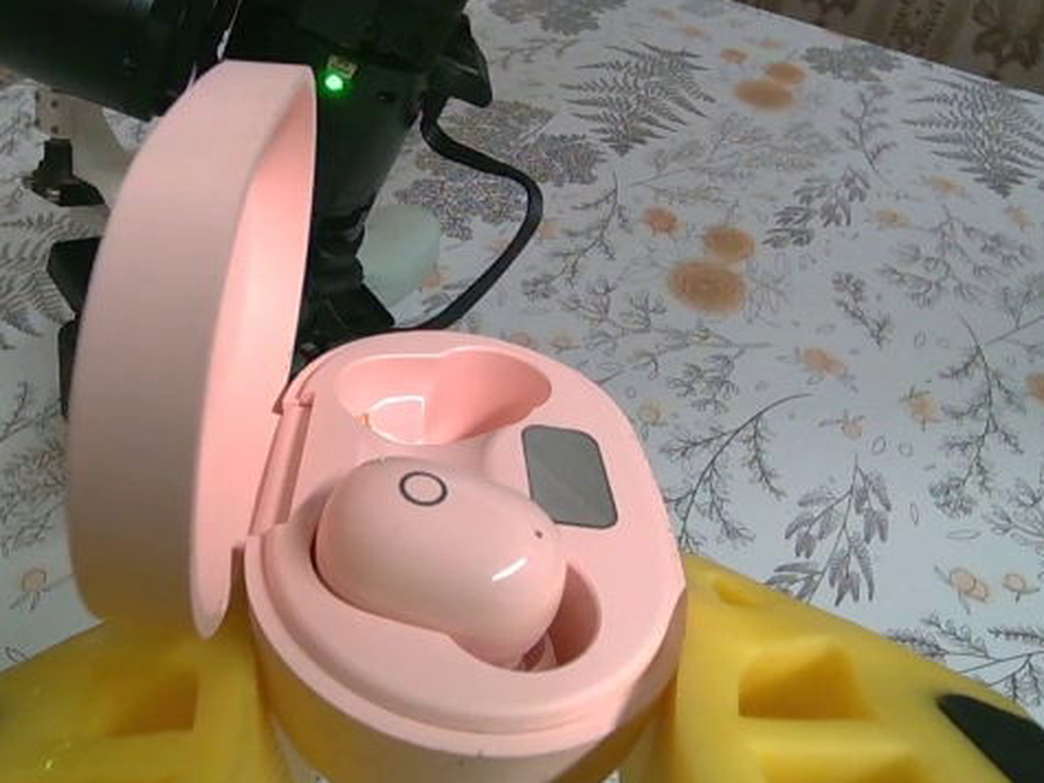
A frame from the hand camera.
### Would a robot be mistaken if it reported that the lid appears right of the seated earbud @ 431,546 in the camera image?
Yes.

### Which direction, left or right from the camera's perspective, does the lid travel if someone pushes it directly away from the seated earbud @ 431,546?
Left.

